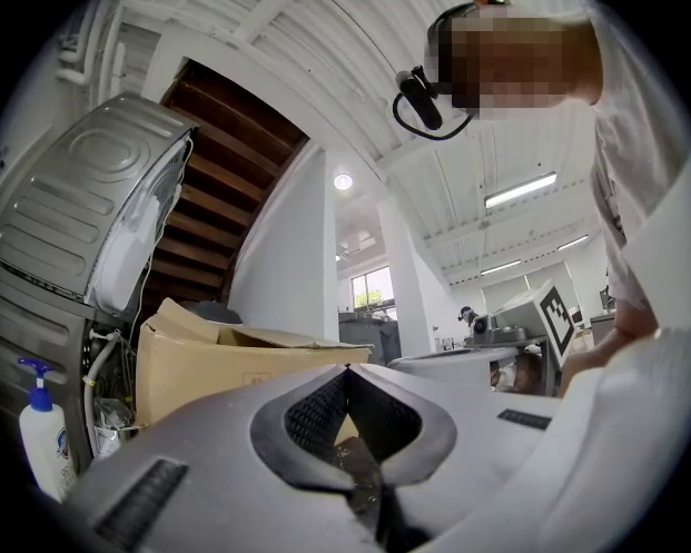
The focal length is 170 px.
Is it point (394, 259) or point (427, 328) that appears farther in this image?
point (394, 259)

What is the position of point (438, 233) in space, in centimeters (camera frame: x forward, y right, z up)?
(288.9, 176.7, 82.5)

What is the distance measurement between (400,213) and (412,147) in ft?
2.338

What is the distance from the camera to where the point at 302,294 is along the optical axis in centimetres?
87.7

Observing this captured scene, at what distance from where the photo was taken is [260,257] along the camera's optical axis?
58.37 inches

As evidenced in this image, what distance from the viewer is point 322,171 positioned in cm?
117.8

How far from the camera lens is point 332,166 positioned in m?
1.258

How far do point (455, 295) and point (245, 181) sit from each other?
6570 mm

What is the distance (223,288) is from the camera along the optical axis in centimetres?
178.6

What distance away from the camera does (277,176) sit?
1384 millimetres

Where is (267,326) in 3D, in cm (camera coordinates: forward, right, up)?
(104.0, -52.1, -33.6)

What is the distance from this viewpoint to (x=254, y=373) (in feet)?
0.778

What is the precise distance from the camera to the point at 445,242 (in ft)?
9.269

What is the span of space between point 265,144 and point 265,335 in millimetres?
1585

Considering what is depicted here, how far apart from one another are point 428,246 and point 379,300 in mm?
1675

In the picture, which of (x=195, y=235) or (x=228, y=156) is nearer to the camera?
(x=228, y=156)

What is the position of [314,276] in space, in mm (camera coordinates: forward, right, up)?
(850, -160, 0)

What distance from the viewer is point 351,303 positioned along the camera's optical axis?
4256 millimetres

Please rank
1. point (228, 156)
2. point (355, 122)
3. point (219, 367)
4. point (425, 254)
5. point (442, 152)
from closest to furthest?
point (219, 367)
point (228, 156)
point (355, 122)
point (442, 152)
point (425, 254)

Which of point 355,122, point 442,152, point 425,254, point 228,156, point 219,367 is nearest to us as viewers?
point 219,367

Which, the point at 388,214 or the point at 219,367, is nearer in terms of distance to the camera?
the point at 219,367

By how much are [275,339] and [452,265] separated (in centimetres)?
491.4

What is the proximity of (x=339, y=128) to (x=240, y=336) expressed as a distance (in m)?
1.635
